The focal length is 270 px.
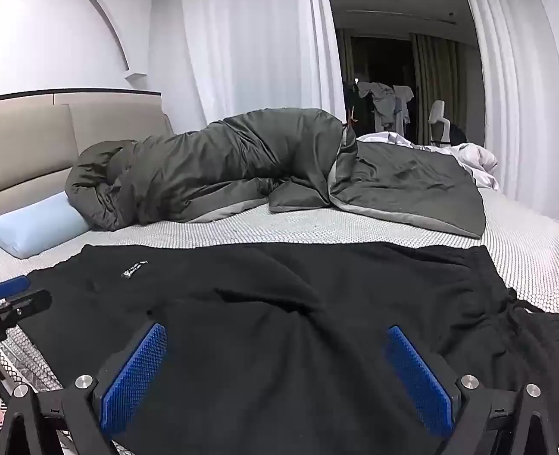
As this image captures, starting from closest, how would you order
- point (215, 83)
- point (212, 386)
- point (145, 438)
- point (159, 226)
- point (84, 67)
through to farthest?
point (145, 438)
point (212, 386)
point (159, 226)
point (84, 67)
point (215, 83)

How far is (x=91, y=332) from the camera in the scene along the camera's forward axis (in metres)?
0.24

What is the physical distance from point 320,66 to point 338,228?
1.64 metres

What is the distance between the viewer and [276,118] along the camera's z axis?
2.997ft

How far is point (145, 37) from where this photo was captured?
1785 mm

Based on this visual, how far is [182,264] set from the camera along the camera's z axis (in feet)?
1.43

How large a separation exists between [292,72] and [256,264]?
1883 millimetres

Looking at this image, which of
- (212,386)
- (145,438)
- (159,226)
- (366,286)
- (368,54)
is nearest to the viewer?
(145,438)

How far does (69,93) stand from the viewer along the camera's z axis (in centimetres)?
105.4

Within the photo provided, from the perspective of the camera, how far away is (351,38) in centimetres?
350.1

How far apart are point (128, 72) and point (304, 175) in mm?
2012

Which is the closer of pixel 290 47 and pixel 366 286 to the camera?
pixel 366 286

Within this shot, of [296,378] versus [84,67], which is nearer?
[296,378]

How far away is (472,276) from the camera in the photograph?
0.977 feet

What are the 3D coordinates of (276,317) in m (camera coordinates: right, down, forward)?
(-0.002, 0.088, 0.251)

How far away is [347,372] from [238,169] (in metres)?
0.78

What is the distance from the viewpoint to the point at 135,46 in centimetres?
168.7

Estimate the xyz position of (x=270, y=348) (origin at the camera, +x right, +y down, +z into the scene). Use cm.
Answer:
(-0.8, 10.5, 21.7)

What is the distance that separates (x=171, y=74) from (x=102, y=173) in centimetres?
171.1

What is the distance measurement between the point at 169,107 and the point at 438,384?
8.719 ft

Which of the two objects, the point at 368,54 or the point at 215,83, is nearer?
the point at 215,83

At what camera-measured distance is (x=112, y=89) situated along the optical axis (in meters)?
1.44

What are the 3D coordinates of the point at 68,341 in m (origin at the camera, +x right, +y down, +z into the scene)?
(-0.248, 0.127, 0.218)
